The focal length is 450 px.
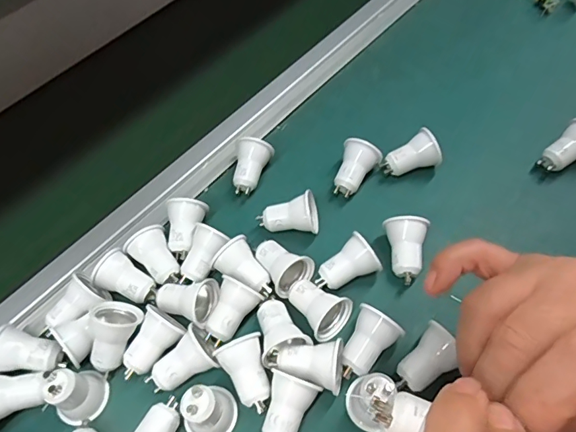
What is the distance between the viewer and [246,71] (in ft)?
2.70

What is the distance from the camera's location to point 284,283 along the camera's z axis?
32.0 centimetres

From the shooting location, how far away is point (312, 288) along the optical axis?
12.27 inches

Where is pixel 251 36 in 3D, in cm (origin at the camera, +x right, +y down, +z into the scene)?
(-6.4, -31.5, 78.0)

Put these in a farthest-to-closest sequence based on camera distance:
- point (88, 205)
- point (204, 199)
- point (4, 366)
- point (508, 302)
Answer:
point (88, 205), point (204, 199), point (4, 366), point (508, 302)

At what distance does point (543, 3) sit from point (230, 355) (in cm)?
49.9

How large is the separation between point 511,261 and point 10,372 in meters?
0.32

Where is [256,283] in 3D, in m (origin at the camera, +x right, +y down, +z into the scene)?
(-0.022, 0.048, 0.318)

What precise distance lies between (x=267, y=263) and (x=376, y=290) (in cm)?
8.3

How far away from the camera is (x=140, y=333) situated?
0.967 feet

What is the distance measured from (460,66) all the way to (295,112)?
0.18 m

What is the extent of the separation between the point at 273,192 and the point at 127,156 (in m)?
0.55

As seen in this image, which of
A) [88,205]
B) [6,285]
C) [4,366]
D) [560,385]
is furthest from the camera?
[88,205]

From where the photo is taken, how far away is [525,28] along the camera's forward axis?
0.47 meters

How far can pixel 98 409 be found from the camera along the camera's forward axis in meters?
0.29

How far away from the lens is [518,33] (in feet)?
1.53

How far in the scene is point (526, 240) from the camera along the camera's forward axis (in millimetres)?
348

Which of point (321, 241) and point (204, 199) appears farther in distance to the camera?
point (204, 199)

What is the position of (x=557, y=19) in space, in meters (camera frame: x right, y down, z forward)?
(0.290, -0.211, 0.479)

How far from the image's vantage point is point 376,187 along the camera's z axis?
0.38 meters

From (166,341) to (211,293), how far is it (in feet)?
0.15

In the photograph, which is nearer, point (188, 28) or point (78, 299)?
point (78, 299)

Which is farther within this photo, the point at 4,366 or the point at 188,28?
the point at 188,28
